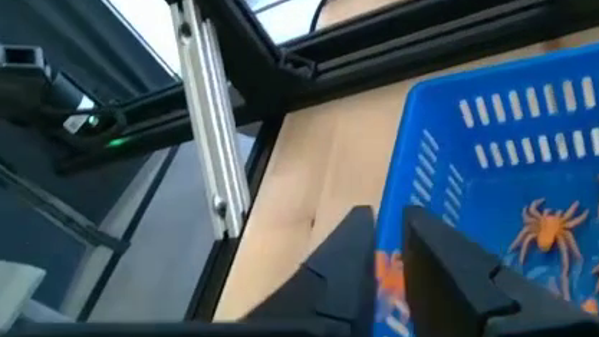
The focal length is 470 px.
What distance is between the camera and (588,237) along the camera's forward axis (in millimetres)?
173

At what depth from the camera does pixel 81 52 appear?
208.2 cm

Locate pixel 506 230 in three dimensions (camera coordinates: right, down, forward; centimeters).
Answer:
(9.0, 2.7, 19.5)

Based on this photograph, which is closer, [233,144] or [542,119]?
[542,119]

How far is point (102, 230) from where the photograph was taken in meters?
2.13

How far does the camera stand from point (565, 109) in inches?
7.10

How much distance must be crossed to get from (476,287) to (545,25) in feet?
0.80

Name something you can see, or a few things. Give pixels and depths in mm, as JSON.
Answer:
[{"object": "orange spider", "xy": [388, 273], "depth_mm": 160}]

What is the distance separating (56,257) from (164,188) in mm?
483

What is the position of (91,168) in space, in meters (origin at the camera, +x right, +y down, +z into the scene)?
(-0.206, -0.001, 0.488)

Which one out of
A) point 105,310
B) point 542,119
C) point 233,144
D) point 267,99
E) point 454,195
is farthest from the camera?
point 105,310

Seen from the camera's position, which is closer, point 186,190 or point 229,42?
point 229,42

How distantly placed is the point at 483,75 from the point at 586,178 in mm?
64

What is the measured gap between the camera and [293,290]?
68 mm

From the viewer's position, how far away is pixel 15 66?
415 mm

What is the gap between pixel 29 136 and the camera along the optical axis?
1.567ft

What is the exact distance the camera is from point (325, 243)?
8.6cm

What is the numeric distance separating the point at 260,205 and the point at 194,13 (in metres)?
0.13
